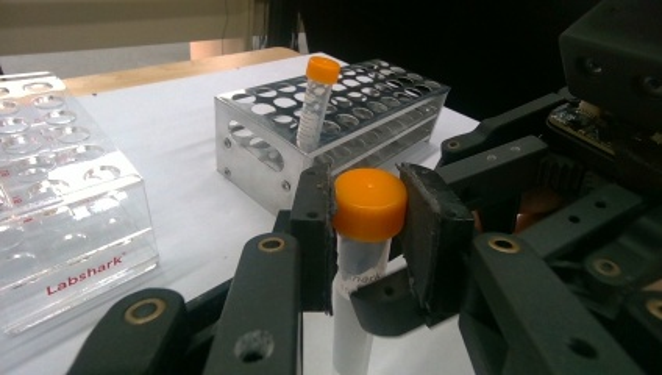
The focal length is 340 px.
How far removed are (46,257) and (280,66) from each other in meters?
0.45

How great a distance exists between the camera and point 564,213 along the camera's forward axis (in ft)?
0.34

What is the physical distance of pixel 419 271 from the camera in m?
0.08

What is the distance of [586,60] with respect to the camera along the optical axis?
4.73 inches

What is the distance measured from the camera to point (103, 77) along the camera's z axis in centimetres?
46.3

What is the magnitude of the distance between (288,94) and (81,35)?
4.664 feet

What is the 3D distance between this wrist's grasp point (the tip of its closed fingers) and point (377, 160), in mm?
227

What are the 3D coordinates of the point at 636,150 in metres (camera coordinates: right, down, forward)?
(0.101, -0.012, 0.111)

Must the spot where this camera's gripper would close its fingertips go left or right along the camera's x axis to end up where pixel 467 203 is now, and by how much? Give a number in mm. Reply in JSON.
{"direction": "right", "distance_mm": 45}

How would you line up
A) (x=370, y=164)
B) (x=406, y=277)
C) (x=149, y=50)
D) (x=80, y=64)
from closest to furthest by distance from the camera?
(x=406, y=277) < (x=370, y=164) < (x=80, y=64) < (x=149, y=50)

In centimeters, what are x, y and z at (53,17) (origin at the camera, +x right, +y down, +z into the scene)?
(-97.9, -60.0, 119.1)

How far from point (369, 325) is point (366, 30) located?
1332mm

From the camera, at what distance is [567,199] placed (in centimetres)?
13.2

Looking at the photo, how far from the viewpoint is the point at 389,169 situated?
371 millimetres

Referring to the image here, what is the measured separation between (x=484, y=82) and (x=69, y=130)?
1.08m

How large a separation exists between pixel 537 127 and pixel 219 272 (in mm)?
203

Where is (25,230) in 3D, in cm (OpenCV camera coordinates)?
(-14.4, 2.0, 15.9)

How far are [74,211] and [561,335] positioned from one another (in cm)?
20.5

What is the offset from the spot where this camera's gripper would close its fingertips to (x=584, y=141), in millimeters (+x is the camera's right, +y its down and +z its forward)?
(82, -19, 10)

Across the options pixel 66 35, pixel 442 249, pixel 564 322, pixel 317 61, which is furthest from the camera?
pixel 66 35

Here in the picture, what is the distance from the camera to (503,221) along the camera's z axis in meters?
0.15

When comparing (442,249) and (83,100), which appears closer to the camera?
(442,249)

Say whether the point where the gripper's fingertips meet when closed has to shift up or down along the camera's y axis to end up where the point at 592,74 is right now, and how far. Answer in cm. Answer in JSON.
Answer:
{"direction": "up", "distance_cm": 4.3}

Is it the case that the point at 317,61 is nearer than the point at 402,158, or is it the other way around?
the point at 317,61

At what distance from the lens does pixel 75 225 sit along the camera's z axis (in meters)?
0.17

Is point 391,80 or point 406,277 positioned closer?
point 406,277

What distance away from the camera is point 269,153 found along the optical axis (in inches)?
10.53
